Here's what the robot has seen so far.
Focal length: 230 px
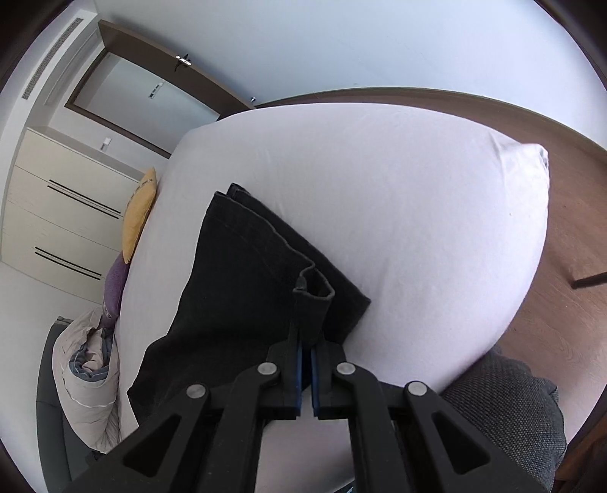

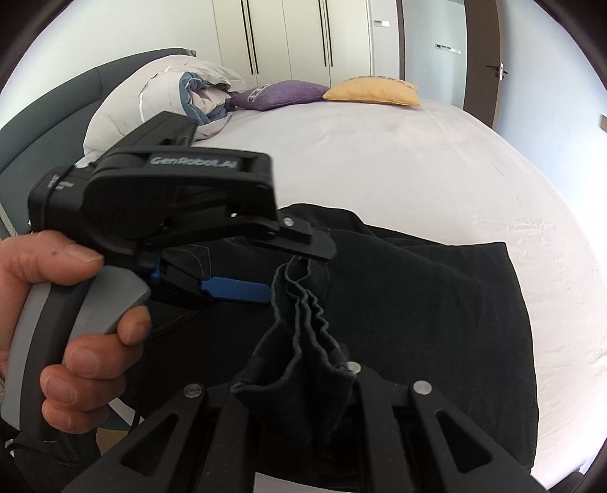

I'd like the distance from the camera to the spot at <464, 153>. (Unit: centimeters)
Roughly 41.8 cm
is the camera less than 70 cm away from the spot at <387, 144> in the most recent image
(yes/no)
Yes
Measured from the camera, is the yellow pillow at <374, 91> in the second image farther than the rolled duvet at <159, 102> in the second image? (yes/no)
Yes
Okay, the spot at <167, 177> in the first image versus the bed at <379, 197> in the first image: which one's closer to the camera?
The bed at <379, 197> in the first image
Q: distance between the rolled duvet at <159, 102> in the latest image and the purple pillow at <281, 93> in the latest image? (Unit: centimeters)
Roughly 54.6 cm
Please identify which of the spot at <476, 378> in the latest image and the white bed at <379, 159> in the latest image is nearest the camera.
The spot at <476, 378> in the latest image
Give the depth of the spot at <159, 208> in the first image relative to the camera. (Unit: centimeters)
Roughly 71.9 cm
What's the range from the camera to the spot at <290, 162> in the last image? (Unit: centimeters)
Roughly 41.1 cm
